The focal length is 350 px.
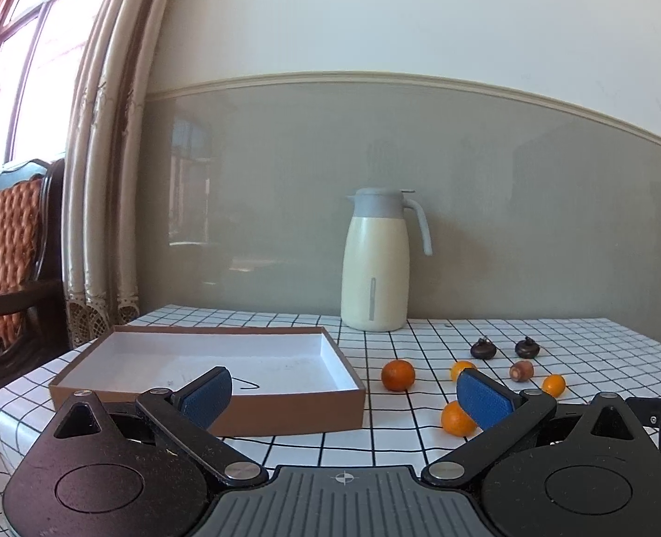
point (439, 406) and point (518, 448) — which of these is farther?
point (439, 406)

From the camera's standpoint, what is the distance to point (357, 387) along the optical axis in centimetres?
33.3

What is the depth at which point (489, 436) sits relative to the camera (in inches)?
2.70

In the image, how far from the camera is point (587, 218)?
28.34 inches

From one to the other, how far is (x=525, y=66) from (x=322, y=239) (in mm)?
720

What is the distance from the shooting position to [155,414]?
0.08 meters

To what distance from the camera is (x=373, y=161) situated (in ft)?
2.48

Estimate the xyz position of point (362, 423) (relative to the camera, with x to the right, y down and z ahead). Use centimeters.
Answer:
(3.2, 16.1, 33.7)

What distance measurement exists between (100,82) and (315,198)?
0.64 metres

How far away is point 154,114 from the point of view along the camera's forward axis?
783mm

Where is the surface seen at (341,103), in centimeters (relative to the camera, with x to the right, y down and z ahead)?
(2.2, -38.5, 74.8)

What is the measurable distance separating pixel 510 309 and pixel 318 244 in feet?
1.58

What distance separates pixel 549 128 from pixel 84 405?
97.4cm

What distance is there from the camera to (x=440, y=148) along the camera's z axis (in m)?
0.74

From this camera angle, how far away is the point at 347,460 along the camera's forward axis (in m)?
0.27

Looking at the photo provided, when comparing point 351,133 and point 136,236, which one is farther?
point 136,236

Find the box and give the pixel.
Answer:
[271, 412]

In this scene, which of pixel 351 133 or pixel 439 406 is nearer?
pixel 439 406
